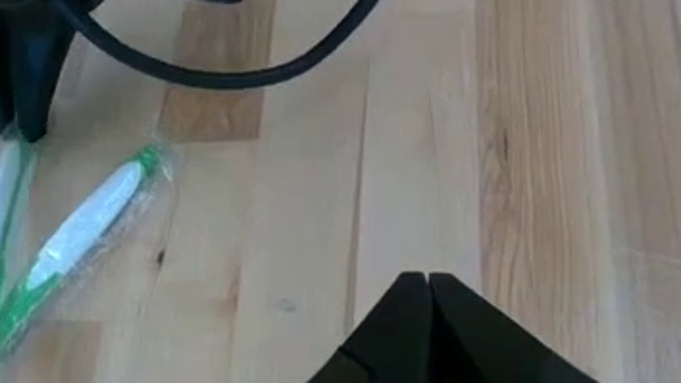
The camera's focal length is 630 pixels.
Q1. What depth would a depth sensor at the camera report for the point at 568,81 (cm)? Leave out the unit.
A1. 23.4

Q2. How far off is the point at 31,22 from whoever took this picture (cm)? Leave out the unit.
A2. 24.0

Q3. Which lies at a shorter distance from the camera: the point at 95,349 or the point at 247,14?
A3. point at 95,349

Q4. For this image, determine the depth of the point at 235,239. Measure in cm. Leave out the unit.
A4. 23.9

Q5. Is it the point at 6,185 or the point at 626,31 that's closer to the camera?
A5. point at 626,31

